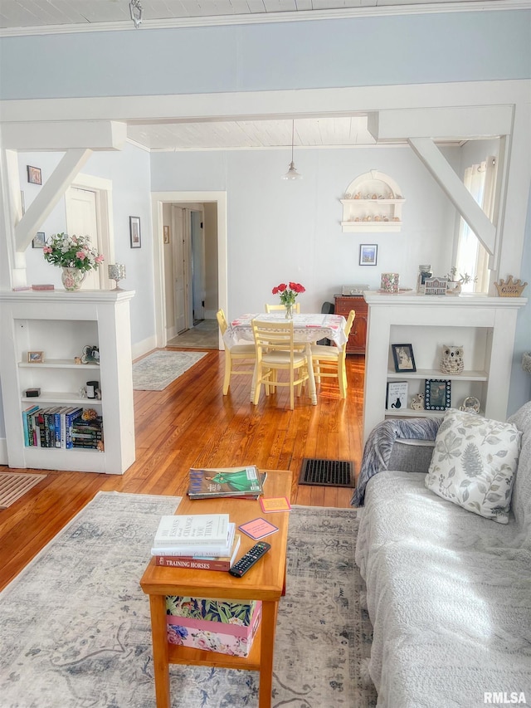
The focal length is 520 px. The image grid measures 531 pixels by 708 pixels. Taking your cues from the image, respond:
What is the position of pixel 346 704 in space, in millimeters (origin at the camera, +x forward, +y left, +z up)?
(1769, -273, -1183)

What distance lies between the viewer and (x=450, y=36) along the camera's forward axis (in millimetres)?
2857

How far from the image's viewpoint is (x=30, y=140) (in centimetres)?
331

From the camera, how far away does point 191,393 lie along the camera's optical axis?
536cm

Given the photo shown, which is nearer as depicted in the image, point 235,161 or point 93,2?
point 93,2

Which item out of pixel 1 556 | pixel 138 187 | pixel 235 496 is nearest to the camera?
pixel 235 496

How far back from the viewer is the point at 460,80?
2885mm

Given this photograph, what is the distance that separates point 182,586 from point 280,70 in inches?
109

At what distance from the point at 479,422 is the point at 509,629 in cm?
98

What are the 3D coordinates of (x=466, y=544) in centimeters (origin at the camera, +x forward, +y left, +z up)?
(197, -76, -72)

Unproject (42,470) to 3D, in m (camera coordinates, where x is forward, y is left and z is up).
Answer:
(3.63, 1.54, -0.80)

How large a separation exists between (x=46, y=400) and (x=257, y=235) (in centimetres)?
438

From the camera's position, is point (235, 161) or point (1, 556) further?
point (235, 161)

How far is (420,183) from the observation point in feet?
22.4

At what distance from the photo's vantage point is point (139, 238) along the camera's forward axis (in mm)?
6902

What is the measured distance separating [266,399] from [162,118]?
2875mm

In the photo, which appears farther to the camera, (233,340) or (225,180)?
(225,180)

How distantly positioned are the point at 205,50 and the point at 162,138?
11.7 ft

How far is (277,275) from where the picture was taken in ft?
24.0

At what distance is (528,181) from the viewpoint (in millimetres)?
2914

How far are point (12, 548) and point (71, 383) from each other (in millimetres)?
1311

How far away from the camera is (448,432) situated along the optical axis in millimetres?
2383

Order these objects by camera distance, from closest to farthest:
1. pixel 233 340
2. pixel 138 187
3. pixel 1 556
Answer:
pixel 1 556 → pixel 233 340 → pixel 138 187
